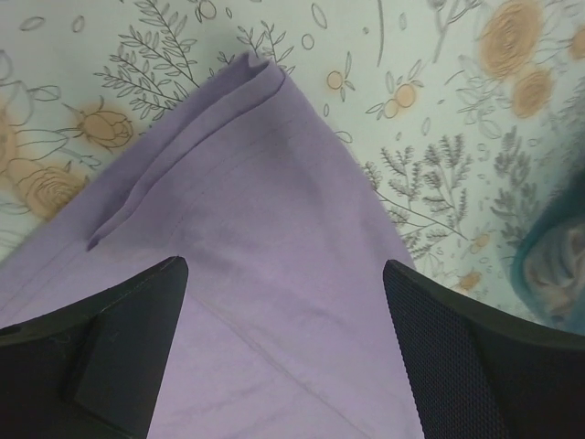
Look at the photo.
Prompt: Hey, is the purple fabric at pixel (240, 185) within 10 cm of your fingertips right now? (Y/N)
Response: Y

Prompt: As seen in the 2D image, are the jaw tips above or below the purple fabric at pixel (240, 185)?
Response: below

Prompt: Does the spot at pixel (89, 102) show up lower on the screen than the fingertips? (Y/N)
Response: N

